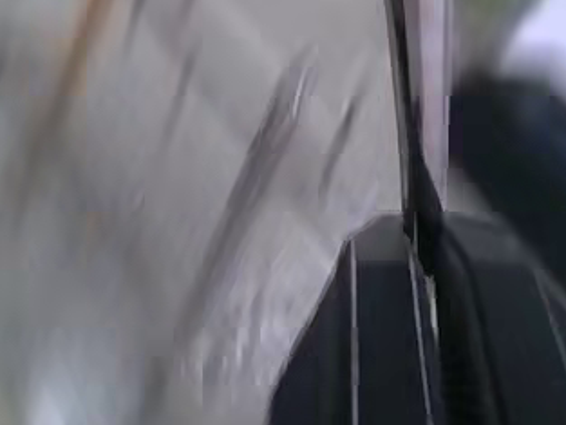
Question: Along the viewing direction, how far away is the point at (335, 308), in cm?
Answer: 7.5

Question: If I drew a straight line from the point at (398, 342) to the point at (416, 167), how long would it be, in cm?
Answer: 2.7

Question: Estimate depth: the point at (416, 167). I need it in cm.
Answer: 8.8

